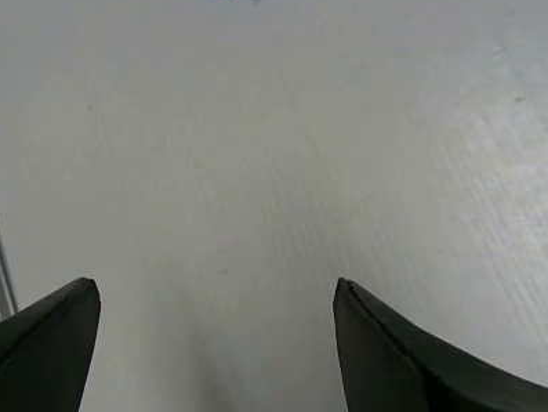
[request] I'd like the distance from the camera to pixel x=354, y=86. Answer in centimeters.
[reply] 26.8 cm
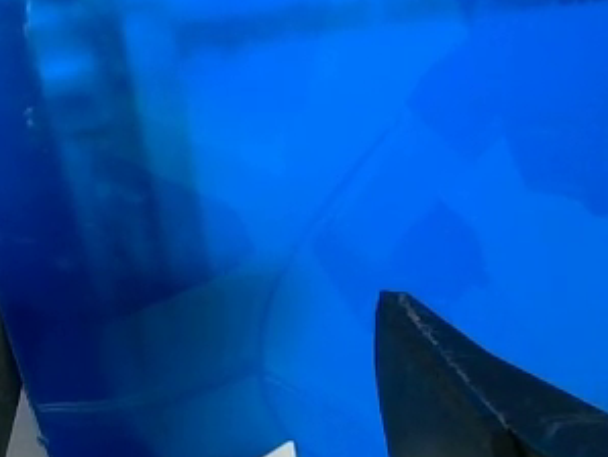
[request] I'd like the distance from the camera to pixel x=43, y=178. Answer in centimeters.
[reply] 12.9 cm
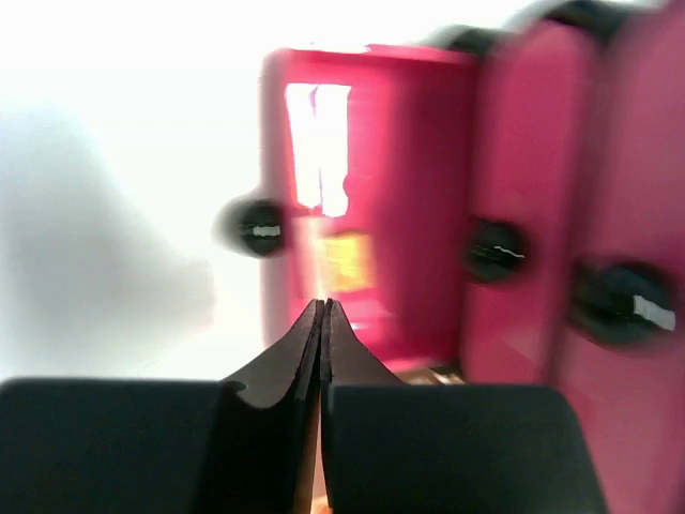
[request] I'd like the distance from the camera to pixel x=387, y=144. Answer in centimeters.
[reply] 23.8 cm
